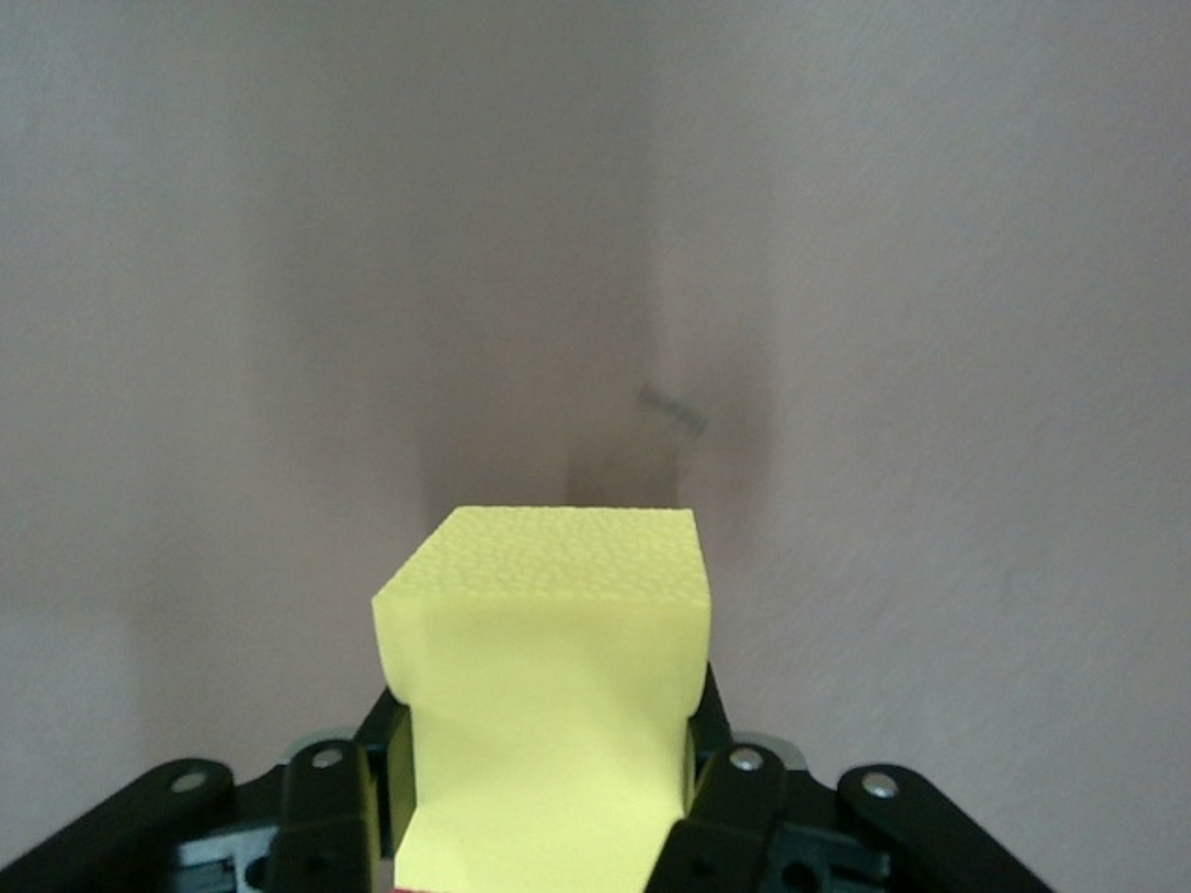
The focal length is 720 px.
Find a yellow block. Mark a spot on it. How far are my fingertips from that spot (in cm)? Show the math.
Where the fingertips would meet: pixel (556, 727), depth ≈ 16.4 cm
Yellow block: pixel (544, 631), depth ≈ 12.8 cm
Ahead = object depth - fingertip depth = 12.8 - 16.4 = -3.6 cm
Right of the fingertips ≈ 0.0 cm
Down from the fingertips ≈ -3.1 cm
Distance = sqrt(ahead^2 + right^2 + down^2) = sqrt((-3.6)^2 + 0.0^2 + (-3.1)^2) = 4.8 cm
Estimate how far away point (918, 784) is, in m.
0.105
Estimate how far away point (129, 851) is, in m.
0.093
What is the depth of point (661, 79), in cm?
18.3
